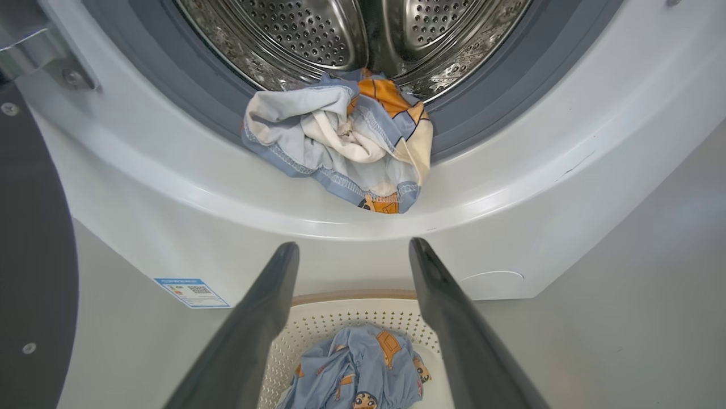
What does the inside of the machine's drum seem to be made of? Shiny metal
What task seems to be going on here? Clothes are being moved between a washing machine and a basket.
What's the range from the camera to the point at <382, 326> (cm)? Just the number. 40.0
Please identify which of the spot at <340, 148> and the point at <183, 276> is nearest the camera. spot at <340, 148>
Let me know the depth of the point at <340, 349>. [cm] Just the number. 37.0
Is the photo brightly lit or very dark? Brightly lit
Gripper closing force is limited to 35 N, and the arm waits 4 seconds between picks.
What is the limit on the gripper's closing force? The gripper's closing force is limited to 35 N.
